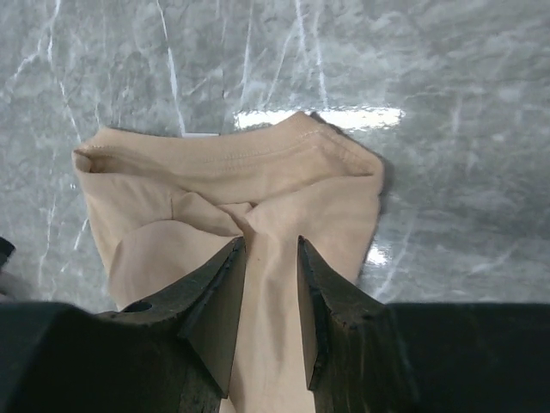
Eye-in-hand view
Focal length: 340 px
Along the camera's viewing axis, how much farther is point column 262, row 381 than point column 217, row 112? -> approx. 34 mm
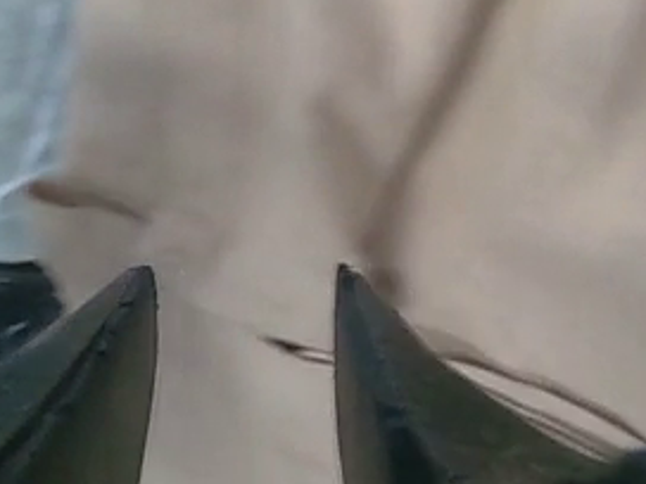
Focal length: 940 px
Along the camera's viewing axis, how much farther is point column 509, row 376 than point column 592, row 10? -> approx. 35 mm
